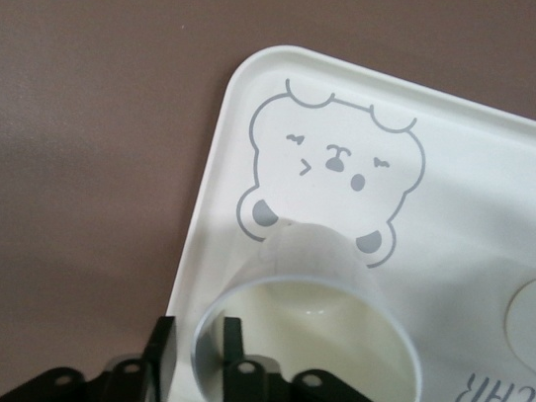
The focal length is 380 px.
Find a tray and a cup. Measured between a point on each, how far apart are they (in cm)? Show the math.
Tray: at (420, 172), depth ≈ 21.6 cm
Cup: at (309, 302), depth ≈ 19.8 cm
Gap in the image plane ≈ 9.7 cm
Depth gap = 21.6 - 19.8 = 1.8 cm
Straight-line distance = sqrt(gap in the image plane^2 + depth gap^2) = sqrt(9.7^2 + 1.8^2) = 9.9 cm
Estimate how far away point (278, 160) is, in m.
0.208
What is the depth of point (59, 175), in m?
0.204
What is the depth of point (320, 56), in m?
0.202
